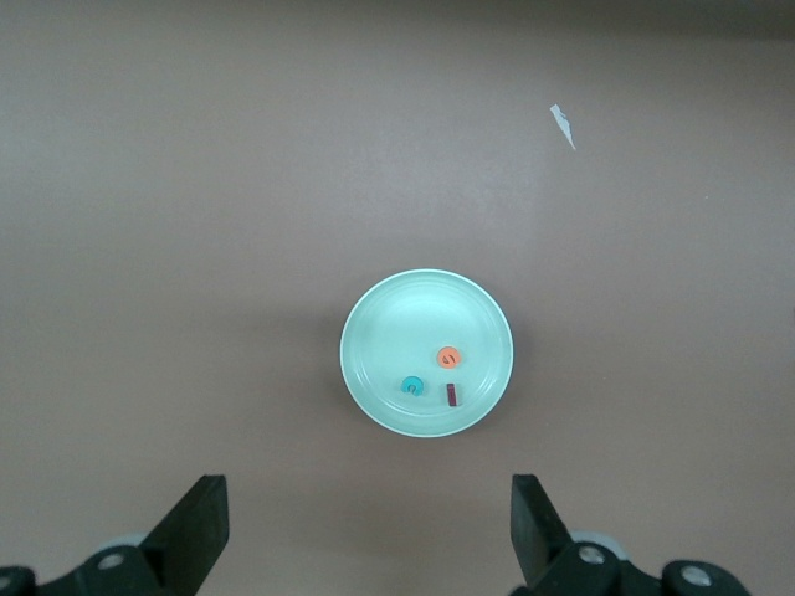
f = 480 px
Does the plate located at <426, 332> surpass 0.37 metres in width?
No.
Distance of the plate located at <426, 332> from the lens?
Maybe 0.564 metres.
